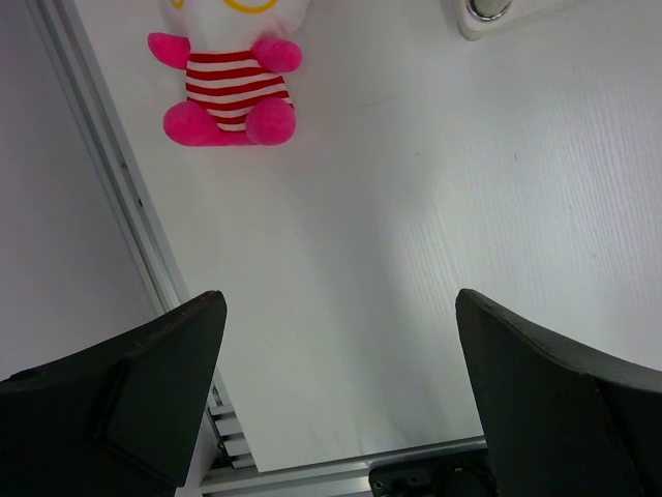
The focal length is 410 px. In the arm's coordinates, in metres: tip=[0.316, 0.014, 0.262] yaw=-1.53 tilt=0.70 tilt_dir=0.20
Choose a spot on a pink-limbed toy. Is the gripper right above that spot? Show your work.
Pink-limbed toy: pixel (233, 54)
Going straight down, the gripper lands at: (377, 222)
Offset right in the image ≈ -0.105 m
Offset up in the image ≈ 0.136 m
Image right, in the arm's axes = (cos(yaw), sin(yaw)) = (cos(-1.53), sin(-1.53)) = (0.041, -0.999)
Image up, in the arm's axes = (-sin(yaw), cos(yaw)) = (0.999, 0.041)
Move = offset right · image right + offset up · image up = -0.105 · (0.041, -0.999) + 0.136 · (0.999, 0.041) = (0.132, 0.110) m
Goal = tip + move = (0.316, 0.014) + (0.132, 0.110) = (0.448, 0.124) m
Distance to move = √(0.132² + 0.110²) = 0.172 m
Lined up (within 0.02 m)? 0.172 ≥ 0.02, so no
